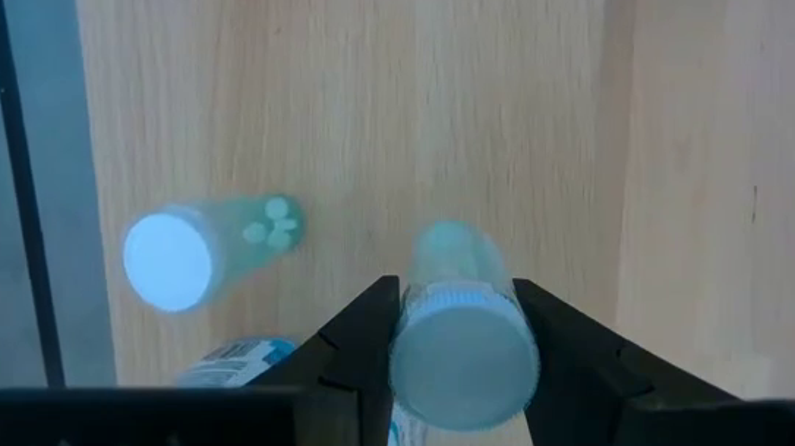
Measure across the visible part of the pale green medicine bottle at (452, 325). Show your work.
Real size ≈ 2.3 cm
Edge pixels: (401, 314), (537, 345)
Size in pixels = √((537 - 401)² + (345 - 314)²) = 139 px
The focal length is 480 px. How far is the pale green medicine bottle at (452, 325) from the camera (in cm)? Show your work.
Distance = focal length · real size / size in pixels = 480 · 2.3 / 139 = 7.9 cm
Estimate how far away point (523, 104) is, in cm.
15.7
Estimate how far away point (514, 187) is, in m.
0.162
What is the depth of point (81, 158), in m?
1.416
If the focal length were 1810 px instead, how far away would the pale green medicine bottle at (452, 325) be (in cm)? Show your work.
Distance = focal length · real size / size in pixels = 1810 · 2.3 / 139 = 29.9 cm
